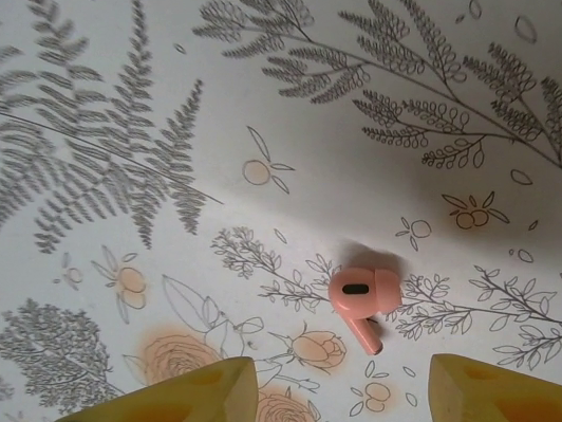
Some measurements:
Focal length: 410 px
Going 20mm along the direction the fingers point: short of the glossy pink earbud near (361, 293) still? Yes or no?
yes
